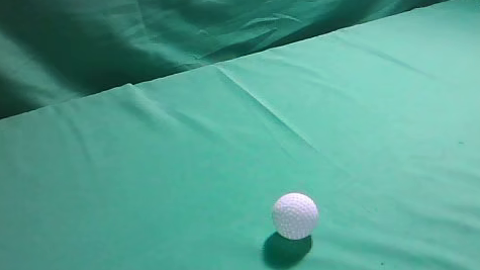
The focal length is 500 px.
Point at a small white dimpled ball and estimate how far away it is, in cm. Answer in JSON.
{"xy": [295, 212], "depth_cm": 40.6}
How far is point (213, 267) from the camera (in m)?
0.410
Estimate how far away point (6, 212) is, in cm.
48.6
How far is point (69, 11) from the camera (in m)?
0.654
